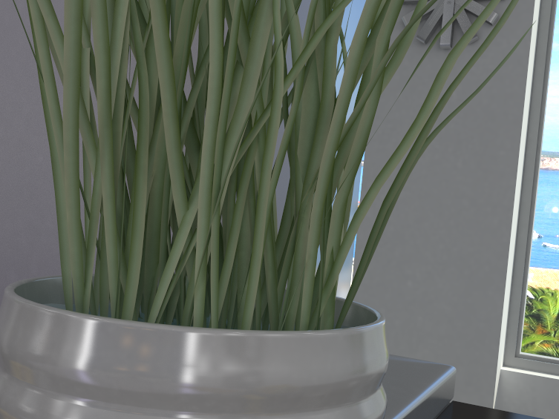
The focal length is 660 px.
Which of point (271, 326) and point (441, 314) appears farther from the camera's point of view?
point (441, 314)

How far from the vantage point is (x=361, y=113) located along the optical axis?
0.26 metres

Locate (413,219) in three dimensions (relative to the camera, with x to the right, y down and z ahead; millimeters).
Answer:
(659, 48, 3230)

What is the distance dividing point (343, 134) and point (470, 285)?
3.03 m

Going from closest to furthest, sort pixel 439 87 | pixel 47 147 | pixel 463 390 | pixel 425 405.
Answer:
1. pixel 439 87
2. pixel 47 147
3. pixel 425 405
4. pixel 463 390

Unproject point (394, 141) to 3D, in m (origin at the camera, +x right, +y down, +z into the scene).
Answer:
(0.58, -0.34, 3.29)

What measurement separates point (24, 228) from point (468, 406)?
2.76 ft

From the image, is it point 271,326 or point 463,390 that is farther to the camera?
point 463,390

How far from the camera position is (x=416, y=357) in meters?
3.18

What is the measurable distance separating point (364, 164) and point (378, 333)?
3.16 metres

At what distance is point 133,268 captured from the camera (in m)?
0.21

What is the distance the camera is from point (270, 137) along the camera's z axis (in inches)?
8.0

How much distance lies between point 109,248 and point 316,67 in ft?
0.32

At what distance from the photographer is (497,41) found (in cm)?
310

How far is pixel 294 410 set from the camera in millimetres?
194

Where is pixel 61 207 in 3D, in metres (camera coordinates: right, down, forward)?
(-0.08, 0.00, 0.25)

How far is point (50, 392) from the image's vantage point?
0.19 m

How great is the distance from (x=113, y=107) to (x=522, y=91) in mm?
3101

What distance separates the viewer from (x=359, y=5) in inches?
137

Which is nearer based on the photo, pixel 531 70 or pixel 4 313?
pixel 4 313

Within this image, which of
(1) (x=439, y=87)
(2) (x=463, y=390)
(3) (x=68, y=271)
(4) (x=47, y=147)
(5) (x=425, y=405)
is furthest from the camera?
(2) (x=463, y=390)

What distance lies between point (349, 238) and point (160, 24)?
0.09 m

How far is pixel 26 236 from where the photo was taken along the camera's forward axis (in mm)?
436
